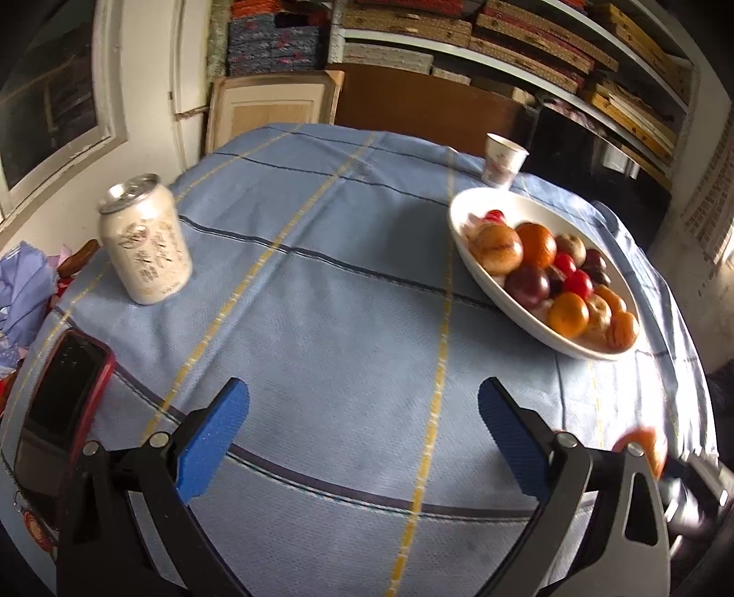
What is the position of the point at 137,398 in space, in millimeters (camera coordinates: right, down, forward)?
(-149, 63, 134)

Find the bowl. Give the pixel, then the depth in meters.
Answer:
[463,202], 0.275 meters

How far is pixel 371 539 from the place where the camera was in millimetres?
107

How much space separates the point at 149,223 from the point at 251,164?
254 mm

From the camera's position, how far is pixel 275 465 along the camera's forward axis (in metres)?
0.129

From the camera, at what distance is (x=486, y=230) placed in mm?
201

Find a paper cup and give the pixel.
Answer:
[502, 160]

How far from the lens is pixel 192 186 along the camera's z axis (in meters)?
0.289

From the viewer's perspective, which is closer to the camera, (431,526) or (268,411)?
(431,526)

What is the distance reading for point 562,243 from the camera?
0.844ft

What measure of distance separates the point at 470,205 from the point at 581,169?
115.9 cm

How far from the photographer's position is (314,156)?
0.393m

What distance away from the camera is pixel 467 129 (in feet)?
3.284

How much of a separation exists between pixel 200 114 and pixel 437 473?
5.358 feet

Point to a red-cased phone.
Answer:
(63, 400)

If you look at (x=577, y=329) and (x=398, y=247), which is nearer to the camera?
(x=577, y=329)

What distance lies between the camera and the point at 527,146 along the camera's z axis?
928 mm

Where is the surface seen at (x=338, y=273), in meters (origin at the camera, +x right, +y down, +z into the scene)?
(-0.020, -0.025, 0.229)

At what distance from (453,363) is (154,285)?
226 mm

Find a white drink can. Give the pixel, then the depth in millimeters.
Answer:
(144, 239), 143 millimeters

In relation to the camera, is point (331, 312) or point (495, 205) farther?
point (495, 205)
